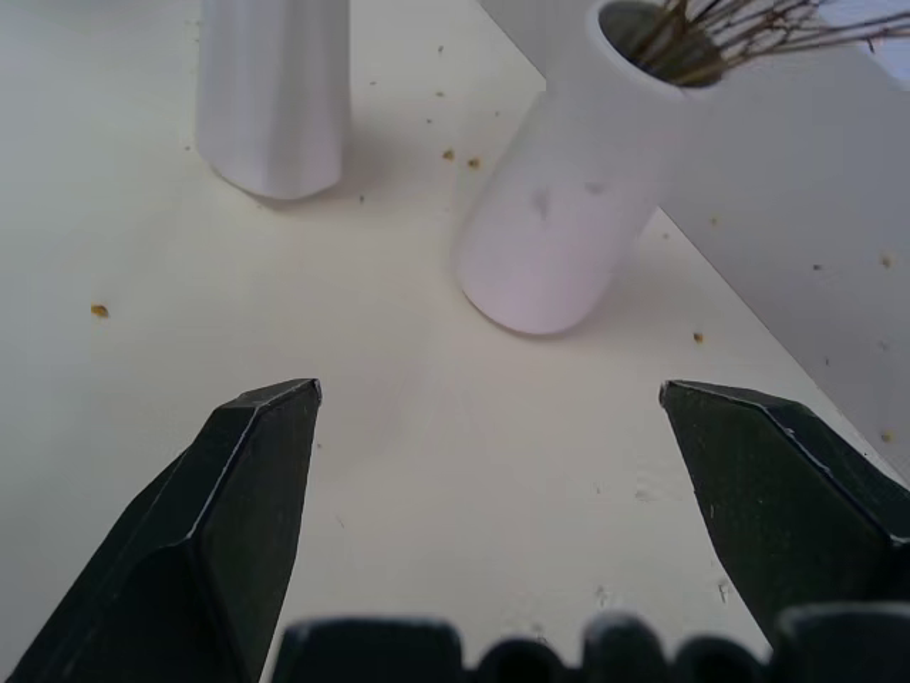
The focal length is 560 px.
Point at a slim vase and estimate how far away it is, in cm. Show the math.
Pixel: (273, 107)
Edges: (198, 99), (349, 99)
Size in pixels = 349 − 198 = 151 px
True size ≈ 6.7 cm
Depth = focal length × true size ÷ size in pixels = 560 × 6.7 ÷ 151 = 24.8 cm
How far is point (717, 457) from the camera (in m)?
0.086
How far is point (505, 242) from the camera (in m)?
0.256
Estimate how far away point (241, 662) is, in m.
0.064
